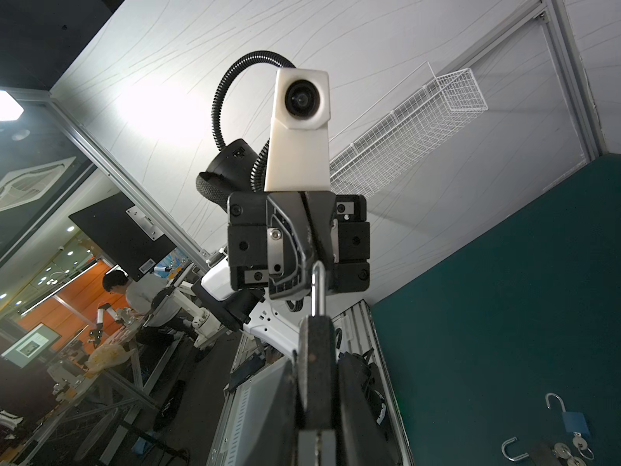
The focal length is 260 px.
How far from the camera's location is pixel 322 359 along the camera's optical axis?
0.08m

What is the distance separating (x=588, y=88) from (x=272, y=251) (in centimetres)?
86.1

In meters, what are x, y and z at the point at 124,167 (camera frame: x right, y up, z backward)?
(-0.487, 0.164, -0.699)

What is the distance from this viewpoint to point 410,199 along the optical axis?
0.72m

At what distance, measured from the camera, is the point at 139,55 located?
603 mm

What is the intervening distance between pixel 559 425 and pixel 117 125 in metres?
1.02

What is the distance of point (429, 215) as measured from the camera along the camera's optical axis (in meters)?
0.73

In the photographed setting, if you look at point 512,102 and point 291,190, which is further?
point 512,102

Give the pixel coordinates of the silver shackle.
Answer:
[318,289]

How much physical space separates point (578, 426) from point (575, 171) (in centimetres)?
61.3

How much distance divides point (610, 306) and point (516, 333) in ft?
0.46

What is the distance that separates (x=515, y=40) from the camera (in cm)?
57.8

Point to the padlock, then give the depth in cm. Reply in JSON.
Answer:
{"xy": [318, 363], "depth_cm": 8.2}

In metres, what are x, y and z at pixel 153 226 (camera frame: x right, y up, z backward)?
(-0.500, 0.022, -0.855)

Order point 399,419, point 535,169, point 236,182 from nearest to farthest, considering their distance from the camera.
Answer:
point 236,182, point 399,419, point 535,169

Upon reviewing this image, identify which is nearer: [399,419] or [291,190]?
[291,190]

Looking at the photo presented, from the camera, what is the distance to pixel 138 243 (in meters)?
0.80

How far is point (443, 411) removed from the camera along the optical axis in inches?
18.76

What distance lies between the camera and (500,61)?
59.4 centimetres
